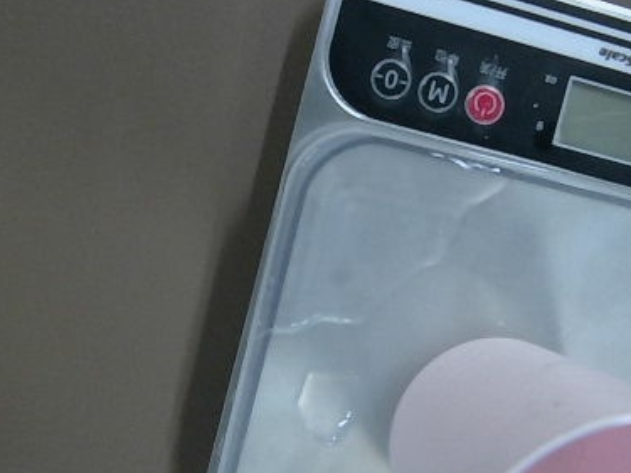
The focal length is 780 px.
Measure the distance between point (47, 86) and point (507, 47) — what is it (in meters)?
0.139

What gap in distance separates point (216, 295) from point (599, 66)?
0.455 ft

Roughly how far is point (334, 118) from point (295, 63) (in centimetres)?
3.0

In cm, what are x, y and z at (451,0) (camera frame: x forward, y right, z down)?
(22.2, 4.0, -6.9)

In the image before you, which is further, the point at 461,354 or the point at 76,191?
the point at 76,191

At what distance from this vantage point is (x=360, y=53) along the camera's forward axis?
22.3 centimetres

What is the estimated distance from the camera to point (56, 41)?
24.1 cm

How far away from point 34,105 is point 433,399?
148 mm

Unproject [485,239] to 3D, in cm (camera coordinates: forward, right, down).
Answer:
(21.6, 4.7, 0.1)

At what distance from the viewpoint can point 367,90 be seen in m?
0.225

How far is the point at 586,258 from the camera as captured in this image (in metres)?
0.219

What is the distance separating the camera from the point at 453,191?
0.214 meters

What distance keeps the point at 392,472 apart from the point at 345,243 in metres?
0.061

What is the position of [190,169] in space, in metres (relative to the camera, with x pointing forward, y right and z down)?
(0.248, -0.039, -0.021)

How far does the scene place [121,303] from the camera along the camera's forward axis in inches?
10.00

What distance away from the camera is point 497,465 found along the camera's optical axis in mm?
152

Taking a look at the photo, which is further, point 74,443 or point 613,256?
point 74,443

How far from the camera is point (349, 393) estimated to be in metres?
0.222

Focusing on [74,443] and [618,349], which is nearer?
[618,349]

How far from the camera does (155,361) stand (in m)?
0.257

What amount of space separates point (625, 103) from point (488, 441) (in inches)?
4.74
